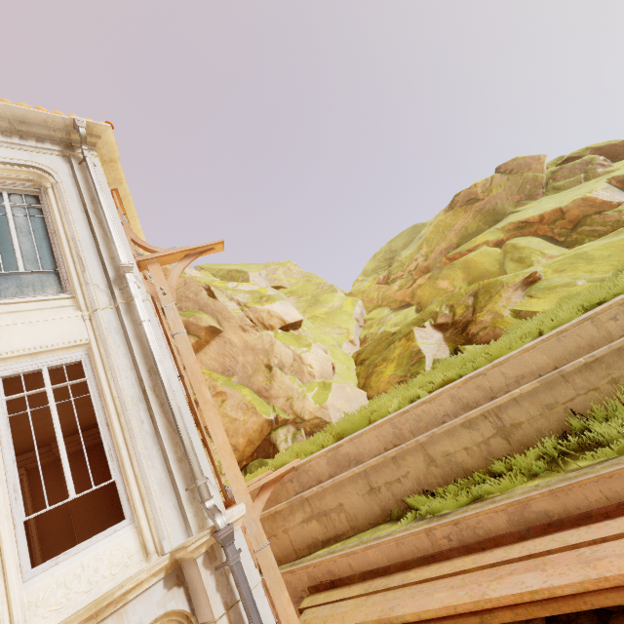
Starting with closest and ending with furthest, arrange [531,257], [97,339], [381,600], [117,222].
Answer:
[381,600], [97,339], [117,222], [531,257]

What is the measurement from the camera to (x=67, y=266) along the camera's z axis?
5.68 meters

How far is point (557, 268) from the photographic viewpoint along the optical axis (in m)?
8.94

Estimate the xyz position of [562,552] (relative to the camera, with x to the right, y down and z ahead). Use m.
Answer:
(2.96, 2.85, 3.69)

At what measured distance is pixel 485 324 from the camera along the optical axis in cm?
894

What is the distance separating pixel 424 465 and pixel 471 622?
6.76ft

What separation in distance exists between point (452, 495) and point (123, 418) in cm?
536

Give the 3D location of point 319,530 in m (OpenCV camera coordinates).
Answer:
(0.15, 4.37, 6.23)

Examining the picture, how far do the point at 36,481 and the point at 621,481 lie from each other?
1381 cm

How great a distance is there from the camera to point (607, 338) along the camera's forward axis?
5.02 meters

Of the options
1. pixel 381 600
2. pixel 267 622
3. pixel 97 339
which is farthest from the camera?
pixel 97 339

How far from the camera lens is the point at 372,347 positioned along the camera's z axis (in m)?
11.9

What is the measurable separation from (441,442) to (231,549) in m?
3.83

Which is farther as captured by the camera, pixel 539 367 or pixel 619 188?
pixel 619 188

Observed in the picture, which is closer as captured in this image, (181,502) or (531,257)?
(181,502)

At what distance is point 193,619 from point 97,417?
301 cm

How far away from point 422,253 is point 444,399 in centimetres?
1315

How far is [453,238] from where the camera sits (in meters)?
16.4

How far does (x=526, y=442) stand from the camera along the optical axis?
205 inches

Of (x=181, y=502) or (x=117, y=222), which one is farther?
(x=117, y=222)

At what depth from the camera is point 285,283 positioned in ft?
63.3

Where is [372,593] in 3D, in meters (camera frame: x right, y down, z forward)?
(0.93, 4.30, 4.77)

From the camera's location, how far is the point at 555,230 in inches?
469
